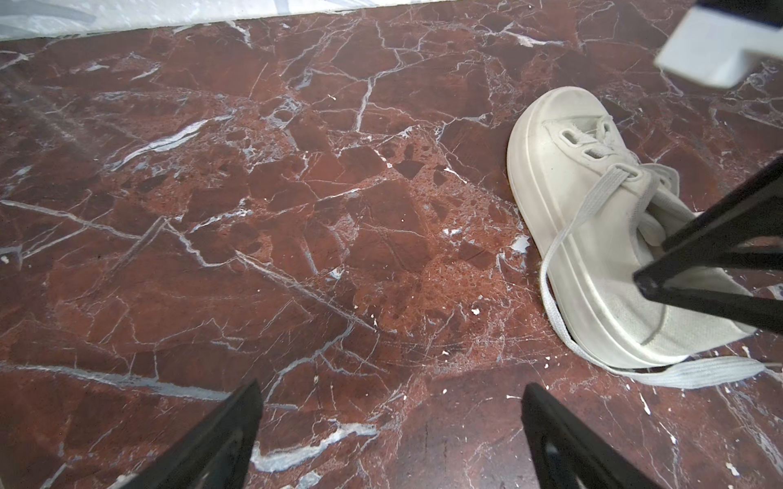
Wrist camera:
Prompt: Give the two-axis move, ignoring depth, that centers the gripper on the sneaker located at (563, 190). Answer in millimetres.
Response: right 149 mm / up 21 mm

Prompt: How far is the sneaker located at (563, 190) beyond where the jaws currently end, along the gripper axis in millimetres?
Response: about 163 mm

